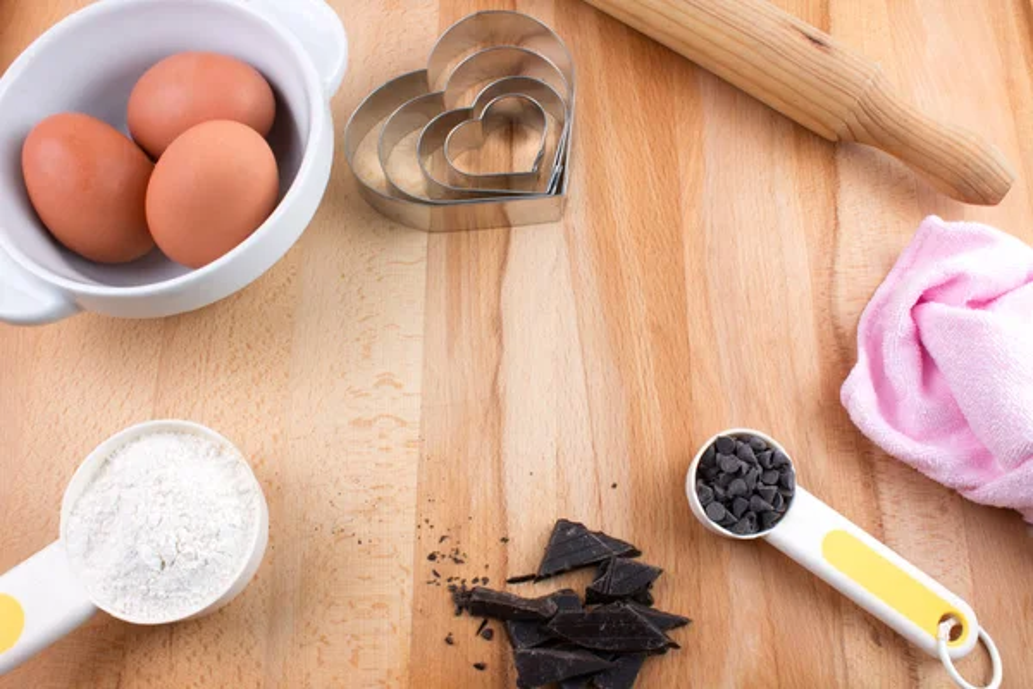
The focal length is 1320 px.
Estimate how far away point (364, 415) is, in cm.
49.4
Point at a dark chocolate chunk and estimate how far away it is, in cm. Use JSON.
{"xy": [610, 629], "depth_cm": 46.2}
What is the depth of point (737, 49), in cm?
51.4
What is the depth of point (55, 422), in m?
0.493
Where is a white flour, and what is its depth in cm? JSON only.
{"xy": [164, 526], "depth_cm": 44.5}
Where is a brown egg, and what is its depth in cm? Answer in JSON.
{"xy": [88, 186], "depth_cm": 44.1}
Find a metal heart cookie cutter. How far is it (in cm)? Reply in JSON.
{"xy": [462, 121], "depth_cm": 52.1}
